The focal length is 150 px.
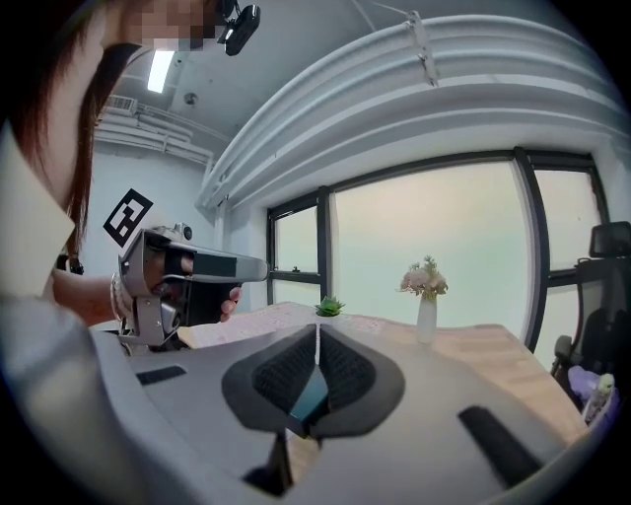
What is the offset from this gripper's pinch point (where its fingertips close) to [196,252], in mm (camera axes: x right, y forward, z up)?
(-102, 5, 53)

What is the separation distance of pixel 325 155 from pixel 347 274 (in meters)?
1.04

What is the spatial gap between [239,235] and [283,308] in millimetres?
1469

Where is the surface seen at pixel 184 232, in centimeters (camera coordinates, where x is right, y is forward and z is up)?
(-16.3, 14.5, 2.5)

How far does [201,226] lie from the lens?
6.757 ft

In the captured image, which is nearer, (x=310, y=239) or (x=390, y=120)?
(x=390, y=120)

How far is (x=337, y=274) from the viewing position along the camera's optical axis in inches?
54.57

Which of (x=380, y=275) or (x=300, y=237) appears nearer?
(x=380, y=275)

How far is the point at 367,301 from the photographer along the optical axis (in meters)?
1.20

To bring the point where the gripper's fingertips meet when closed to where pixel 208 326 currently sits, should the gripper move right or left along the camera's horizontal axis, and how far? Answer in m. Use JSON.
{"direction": "left", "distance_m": 0.559}

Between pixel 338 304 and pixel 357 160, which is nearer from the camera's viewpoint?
pixel 338 304

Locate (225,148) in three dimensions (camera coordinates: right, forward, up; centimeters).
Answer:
(-165.5, 205.8, 184.2)

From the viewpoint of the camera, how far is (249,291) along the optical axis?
172.3cm

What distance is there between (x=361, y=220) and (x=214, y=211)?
2438 millimetres

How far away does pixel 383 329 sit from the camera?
62.5 cm

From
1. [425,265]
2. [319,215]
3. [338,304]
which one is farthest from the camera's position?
[319,215]

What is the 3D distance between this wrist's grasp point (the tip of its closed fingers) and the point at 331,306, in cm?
54.3

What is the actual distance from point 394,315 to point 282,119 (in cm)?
173.2

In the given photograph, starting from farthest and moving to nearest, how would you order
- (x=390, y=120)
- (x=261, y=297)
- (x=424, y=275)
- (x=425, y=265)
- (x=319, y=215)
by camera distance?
(x=261, y=297) → (x=319, y=215) → (x=390, y=120) → (x=425, y=265) → (x=424, y=275)

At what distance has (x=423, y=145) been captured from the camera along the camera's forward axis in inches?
28.51

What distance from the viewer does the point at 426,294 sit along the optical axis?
18.72 inches

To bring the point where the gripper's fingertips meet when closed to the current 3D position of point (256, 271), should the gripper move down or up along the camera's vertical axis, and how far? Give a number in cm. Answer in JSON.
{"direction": "up", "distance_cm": 3.3}

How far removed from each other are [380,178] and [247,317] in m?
1.41

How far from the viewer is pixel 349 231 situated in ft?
4.34

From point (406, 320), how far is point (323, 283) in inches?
29.90

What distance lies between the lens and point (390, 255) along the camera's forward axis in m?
1.09

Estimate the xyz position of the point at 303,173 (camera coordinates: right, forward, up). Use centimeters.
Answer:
(-14.0, 122.7, 70.7)
